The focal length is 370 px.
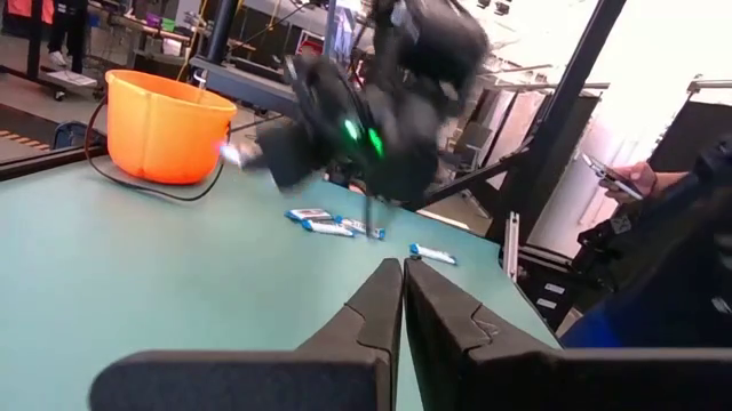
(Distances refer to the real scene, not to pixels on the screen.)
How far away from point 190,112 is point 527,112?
4.874m

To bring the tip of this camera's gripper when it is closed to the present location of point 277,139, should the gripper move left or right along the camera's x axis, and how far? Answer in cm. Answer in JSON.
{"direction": "left", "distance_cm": 8.4}

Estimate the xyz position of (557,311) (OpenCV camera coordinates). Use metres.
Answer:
(0.427, 0.232, 0.833)

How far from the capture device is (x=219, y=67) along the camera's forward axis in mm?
1087

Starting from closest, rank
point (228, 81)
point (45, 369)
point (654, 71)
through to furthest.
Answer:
point (45, 369) < point (228, 81) < point (654, 71)

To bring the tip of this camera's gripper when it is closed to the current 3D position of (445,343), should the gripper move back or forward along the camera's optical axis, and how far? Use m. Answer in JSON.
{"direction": "back", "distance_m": 0.043}

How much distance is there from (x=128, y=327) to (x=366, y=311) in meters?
0.318

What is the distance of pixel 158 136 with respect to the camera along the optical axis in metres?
0.513

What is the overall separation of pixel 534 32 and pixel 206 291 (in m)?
5.433

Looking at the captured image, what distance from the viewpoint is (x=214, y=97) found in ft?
2.086

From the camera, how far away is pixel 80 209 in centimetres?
43.4

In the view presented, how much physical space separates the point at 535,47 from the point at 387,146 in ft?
17.413

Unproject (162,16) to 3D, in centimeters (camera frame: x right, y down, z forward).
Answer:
(-264.8, -247.5, 470.6)

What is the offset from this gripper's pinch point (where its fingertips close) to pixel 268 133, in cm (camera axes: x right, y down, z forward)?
(-9.2, -8.1, 19.0)

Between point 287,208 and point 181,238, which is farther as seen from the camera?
point 287,208

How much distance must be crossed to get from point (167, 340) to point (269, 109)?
0.880 metres

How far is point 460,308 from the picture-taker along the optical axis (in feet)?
0.236

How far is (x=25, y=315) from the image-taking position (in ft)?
0.928

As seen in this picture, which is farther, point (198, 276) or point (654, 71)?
point (654, 71)

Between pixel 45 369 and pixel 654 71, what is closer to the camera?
pixel 45 369

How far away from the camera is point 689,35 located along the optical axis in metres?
3.003

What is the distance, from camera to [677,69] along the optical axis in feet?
9.885

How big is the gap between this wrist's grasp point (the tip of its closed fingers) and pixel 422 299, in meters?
0.030

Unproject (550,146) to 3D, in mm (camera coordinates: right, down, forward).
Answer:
(387, -133, 786)

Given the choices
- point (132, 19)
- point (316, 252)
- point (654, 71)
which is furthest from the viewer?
point (132, 19)

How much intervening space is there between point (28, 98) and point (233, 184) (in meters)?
4.399

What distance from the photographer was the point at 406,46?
0.970ft
